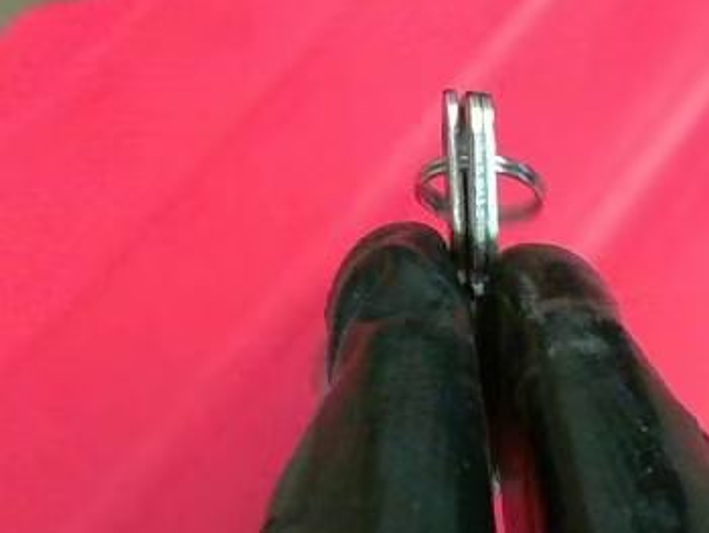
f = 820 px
How far does the camera sit from the surface at x=367, y=163? (Unit: inches) Round it.
8

How far does the camera sit from the surface at x=152, y=428? (Unit: inches) Round it.
7

How far does the camera sit from the surface at x=485, y=305? (Unit: inches) Round it.
4

How far does the camera sit from the surface at x=383, y=33? (Unit: inches) Round it.
8

How far does the camera sit from the surface at x=110, y=240? (Unit: inches) Round it.
8

